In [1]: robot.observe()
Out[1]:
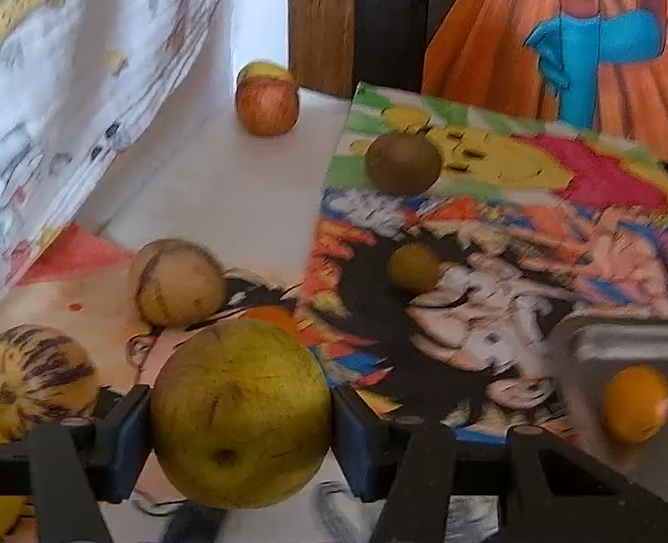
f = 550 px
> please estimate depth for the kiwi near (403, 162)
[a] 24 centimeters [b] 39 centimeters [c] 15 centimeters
[b]
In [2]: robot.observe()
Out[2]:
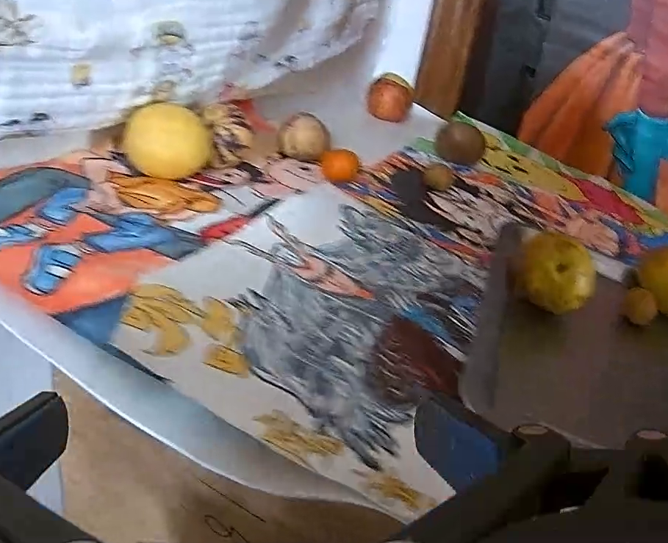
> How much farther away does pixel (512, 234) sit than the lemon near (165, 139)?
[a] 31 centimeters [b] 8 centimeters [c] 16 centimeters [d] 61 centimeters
[b]
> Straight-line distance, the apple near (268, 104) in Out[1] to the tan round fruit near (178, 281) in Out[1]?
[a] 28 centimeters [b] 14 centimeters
[a]
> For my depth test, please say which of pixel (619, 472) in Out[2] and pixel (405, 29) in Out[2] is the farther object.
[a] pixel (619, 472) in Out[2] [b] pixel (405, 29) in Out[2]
[b]
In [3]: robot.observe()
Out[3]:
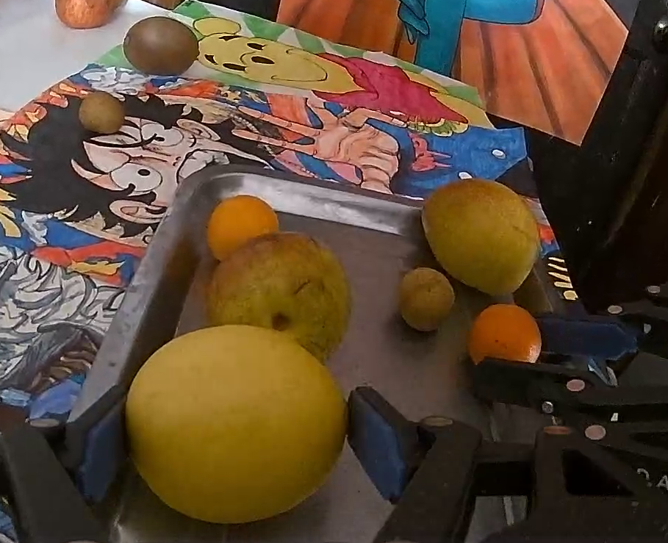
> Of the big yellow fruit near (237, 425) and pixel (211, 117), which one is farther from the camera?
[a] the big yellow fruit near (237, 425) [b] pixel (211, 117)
[b]
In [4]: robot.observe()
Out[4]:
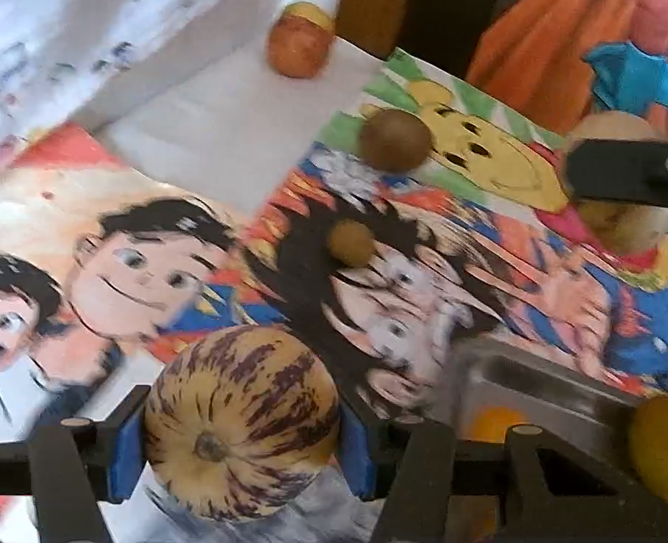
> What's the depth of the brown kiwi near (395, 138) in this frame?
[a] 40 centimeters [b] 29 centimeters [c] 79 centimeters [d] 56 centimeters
[a]
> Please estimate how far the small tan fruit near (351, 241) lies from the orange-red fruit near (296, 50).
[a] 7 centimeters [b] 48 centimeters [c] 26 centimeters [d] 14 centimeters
[c]
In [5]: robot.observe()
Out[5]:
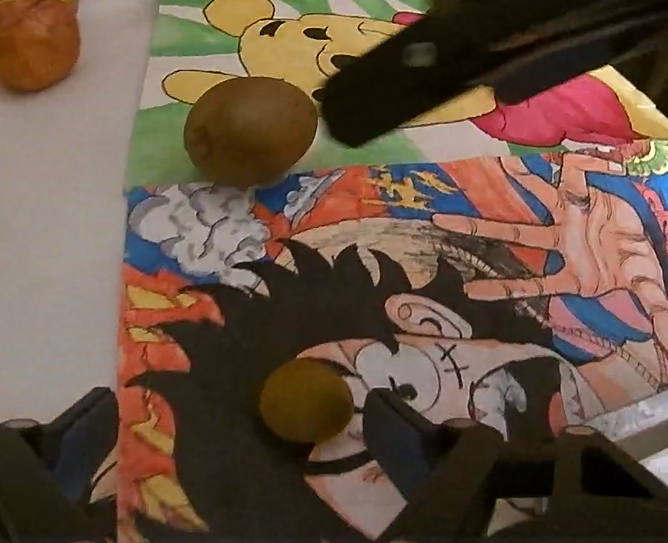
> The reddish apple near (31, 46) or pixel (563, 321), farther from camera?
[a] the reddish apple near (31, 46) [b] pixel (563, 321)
[a]
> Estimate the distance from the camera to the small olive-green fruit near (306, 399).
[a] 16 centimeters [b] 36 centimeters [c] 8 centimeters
[a]
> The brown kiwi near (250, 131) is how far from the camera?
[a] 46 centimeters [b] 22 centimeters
[b]
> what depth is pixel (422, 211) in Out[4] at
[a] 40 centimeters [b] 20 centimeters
[a]
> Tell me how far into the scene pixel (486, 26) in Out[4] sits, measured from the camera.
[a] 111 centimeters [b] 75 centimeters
[b]
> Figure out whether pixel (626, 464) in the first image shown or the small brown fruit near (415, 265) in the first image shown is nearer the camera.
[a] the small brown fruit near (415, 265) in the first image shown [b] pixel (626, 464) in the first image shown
[b]
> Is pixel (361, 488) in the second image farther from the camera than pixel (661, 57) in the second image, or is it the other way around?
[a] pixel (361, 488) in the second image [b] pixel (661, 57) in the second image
[b]
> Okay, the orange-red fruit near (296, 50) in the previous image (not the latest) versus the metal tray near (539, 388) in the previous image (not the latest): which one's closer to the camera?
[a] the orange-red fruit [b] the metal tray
[b]
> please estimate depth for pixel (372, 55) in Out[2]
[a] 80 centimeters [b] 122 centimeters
[a]
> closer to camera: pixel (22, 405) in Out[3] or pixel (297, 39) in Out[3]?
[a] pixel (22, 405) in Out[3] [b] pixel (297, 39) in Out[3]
[a]
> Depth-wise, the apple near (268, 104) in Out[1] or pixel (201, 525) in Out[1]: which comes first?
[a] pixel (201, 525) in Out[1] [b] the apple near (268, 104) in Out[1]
[a]
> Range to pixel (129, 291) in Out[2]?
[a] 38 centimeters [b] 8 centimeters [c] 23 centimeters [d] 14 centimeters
[c]
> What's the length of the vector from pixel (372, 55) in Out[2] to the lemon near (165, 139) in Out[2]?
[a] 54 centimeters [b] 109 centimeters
[a]
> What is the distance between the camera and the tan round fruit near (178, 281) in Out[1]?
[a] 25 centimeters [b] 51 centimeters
[a]
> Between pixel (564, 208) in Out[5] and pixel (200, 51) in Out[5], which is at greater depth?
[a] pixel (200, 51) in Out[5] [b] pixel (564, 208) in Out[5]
[a]
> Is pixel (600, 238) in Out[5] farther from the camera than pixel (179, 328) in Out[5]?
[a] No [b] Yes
[b]
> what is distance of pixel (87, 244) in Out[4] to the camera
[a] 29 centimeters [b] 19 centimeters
[a]
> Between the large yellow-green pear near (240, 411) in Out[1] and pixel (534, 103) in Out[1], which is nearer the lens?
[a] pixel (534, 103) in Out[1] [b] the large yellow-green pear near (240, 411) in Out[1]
[b]
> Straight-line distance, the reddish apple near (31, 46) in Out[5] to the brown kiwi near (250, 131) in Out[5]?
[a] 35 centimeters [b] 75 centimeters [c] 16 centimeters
[c]
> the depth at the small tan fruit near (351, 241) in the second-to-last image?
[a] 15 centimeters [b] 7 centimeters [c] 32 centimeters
[c]
